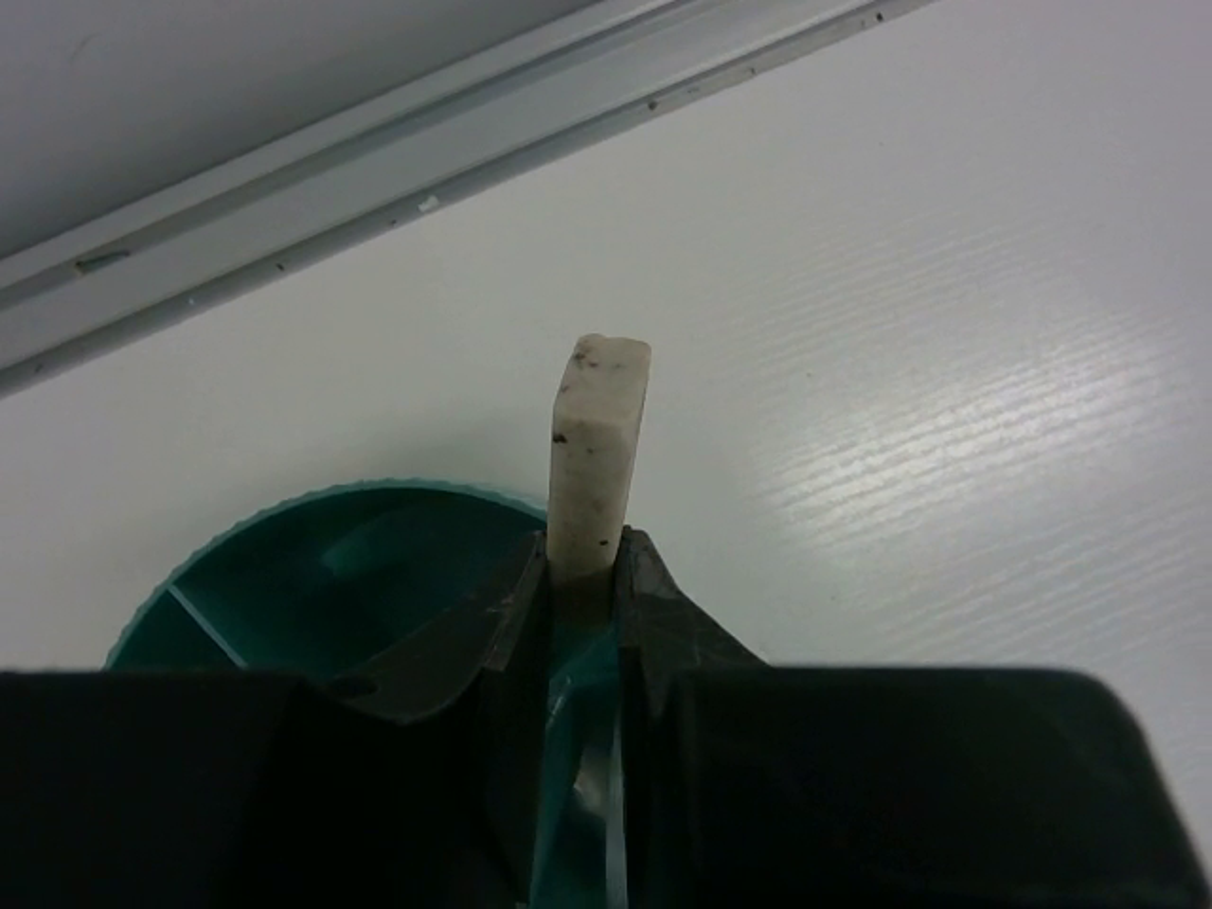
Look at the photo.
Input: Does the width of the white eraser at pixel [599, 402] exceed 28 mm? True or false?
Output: false
